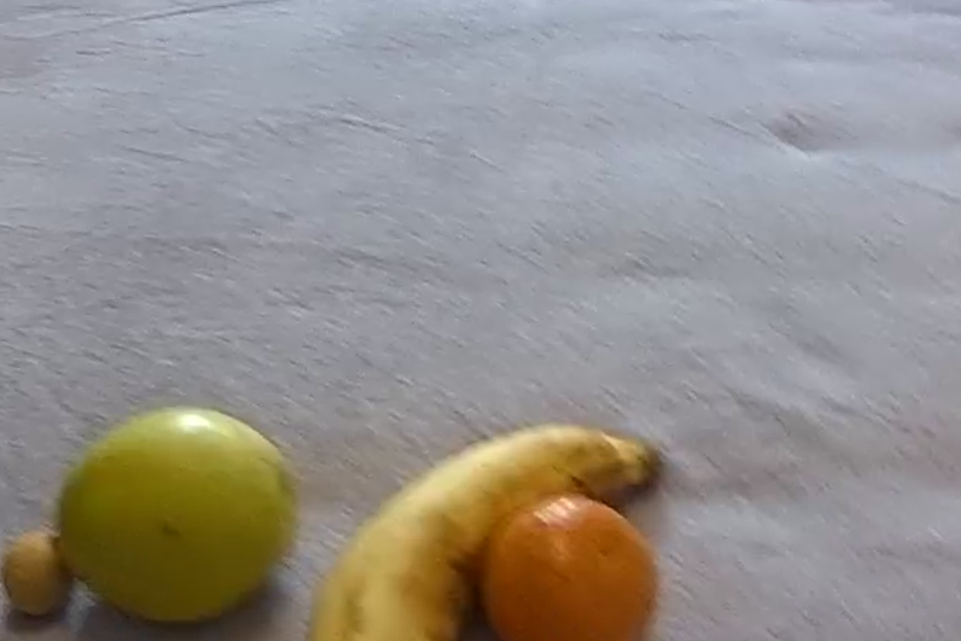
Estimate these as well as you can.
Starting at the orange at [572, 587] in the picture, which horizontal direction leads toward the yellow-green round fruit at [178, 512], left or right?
Left.

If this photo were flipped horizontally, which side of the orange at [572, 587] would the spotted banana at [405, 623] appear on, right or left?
Right.

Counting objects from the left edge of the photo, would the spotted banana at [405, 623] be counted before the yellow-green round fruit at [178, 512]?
No.

